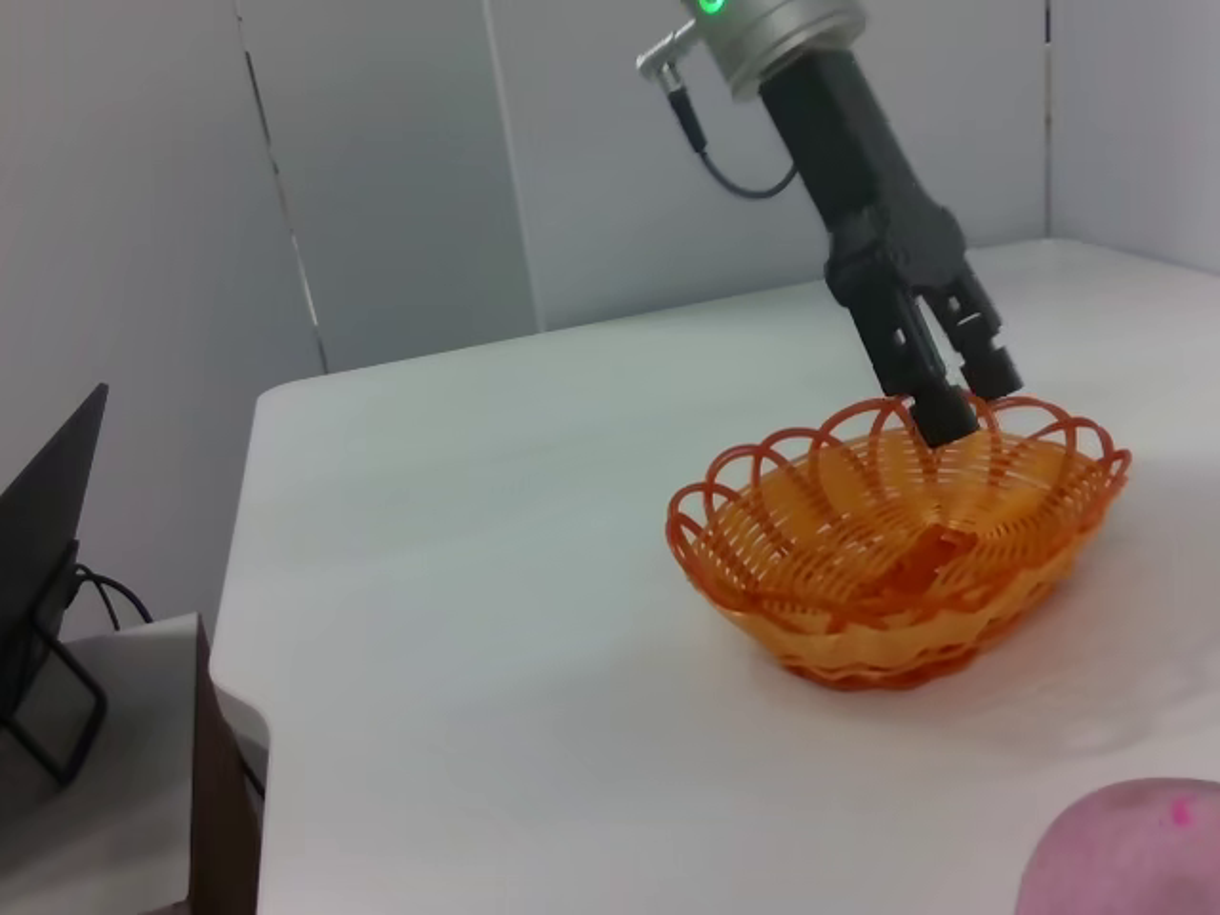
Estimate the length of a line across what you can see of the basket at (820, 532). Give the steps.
Physical size: about 14.7 cm
Opposite edges: (716, 606), (1129, 460)
Size in the image = sqrt((1129 - 716)^2 + (606 - 460)^2) = 438 px
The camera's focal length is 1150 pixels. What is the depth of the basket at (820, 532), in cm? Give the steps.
Distance = focal length * physical size / size in the image = 1150 * 14.7 / 438 = 38.6 cm
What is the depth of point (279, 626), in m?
0.450
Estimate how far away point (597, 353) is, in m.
0.746
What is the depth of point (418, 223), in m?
1.097
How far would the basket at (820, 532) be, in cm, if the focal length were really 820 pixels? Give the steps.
Distance = focal length * physical size / size in the image = 820 * 14.7 / 438 = 27.5 cm
